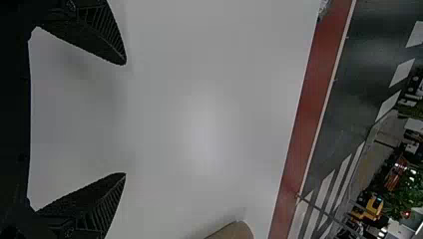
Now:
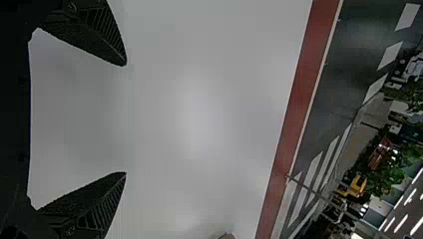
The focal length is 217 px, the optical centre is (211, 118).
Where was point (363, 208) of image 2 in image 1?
[381, 233]
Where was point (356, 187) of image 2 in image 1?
[372, 210]
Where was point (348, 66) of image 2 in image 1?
[359, 82]
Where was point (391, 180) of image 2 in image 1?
[411, 203]
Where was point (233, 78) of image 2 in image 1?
[235, 90]
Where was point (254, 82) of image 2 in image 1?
[258, 95]
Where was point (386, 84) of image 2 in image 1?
[399, 101]
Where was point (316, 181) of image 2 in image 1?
[329, 202]
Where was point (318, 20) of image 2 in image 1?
[326, 37]
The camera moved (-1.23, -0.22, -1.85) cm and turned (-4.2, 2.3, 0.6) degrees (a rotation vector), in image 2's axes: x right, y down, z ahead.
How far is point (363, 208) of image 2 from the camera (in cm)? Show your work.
In image 1: (381, 233)
Lens distortion: small
With the camera's turn undone = (381, 233) rotated by (4.2, -2.3, -0.6) degrees = (363, 209)
Disparity in y = 209 - 208 = 1 px, too small to triangulate
Depth by eye ≈ 808.3 cm
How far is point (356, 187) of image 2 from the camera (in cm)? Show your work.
In image 1: (372, 210)
Lens distortion: small
With the camera's turn undone = (372, 210) rotated by (4.2, -2.3, -0.6) degrees = (356, 188)
Disparity in y = 188 - 187 = 1 px, too small to triangulate
Depth by eye ≈ 718.6 cm
